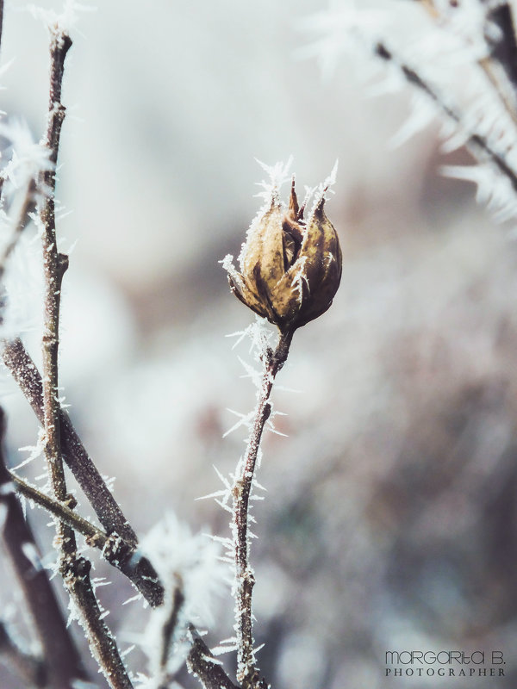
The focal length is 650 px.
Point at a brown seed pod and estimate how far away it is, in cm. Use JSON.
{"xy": [289, 264], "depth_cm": 9.6}
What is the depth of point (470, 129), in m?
0.079
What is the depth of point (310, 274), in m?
0.095
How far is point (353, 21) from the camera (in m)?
0.076
